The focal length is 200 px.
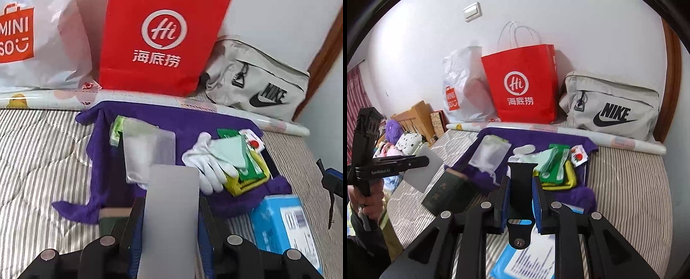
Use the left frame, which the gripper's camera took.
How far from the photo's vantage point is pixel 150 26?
0.33 meters

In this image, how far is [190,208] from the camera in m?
0.11

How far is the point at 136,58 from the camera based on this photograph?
378 mm

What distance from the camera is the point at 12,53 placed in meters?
0.23

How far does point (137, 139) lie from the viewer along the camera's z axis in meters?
0.29

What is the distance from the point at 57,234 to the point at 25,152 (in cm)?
14.6

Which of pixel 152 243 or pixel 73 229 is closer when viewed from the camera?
pixel 152 243

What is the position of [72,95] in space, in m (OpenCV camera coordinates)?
(-0.179, -0.082, 0.324)

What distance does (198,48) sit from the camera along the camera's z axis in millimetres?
384

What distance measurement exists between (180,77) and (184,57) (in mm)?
49

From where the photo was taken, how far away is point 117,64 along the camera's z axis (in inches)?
15.03

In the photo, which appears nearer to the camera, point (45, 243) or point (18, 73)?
point (45, 243)

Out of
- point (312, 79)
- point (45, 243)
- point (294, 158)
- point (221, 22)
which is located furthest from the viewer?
point (312, 79)

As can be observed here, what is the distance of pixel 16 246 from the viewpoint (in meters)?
0.17

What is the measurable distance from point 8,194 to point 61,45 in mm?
249

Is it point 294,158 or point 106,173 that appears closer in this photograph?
point 106,173

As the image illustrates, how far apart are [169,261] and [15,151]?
30.5 cm

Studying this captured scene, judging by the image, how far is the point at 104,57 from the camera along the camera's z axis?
36.5cm

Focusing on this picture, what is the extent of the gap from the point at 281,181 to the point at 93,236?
0.33m

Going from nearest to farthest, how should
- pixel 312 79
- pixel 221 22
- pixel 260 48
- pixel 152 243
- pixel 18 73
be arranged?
pixel 152 243, pixel 18 73, pixel 221 22, pixel 260 48, pixel 312 79

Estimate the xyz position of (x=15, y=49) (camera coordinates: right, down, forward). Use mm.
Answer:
(-259, -156, 230)

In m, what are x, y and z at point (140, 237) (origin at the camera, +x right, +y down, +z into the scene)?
(-0.016, 0.050, 0.092)

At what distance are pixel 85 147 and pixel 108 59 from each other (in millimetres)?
190
